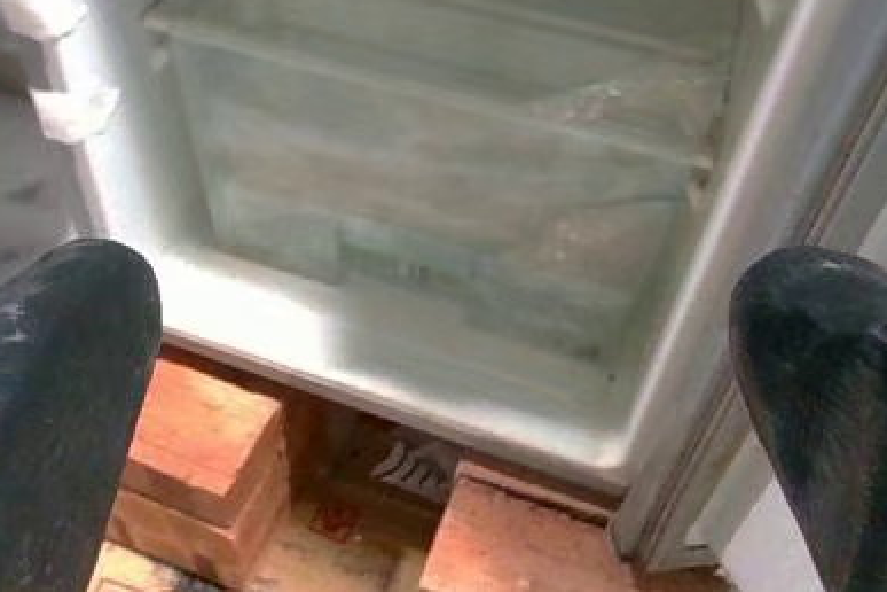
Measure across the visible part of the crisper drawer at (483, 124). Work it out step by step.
Real span ~ 36.5 cm
Opposite edges: (150, 24), (688, 186)
Apparent span = sqrt((688 - 150)**2 + (186 - 24)**2) = 562 px
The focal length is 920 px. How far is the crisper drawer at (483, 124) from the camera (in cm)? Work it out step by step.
Depth = focal length * real span / apparent span = 920 * 36.5 / 562 = 59.8 cm
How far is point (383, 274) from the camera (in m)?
0.72
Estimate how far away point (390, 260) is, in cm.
71.0
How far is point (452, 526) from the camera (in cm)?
66.7
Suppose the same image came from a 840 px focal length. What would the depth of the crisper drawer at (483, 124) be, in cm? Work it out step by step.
Depth = focal length * real span / apparent span = 840 * 36.5 / 562 = 54.6 cm
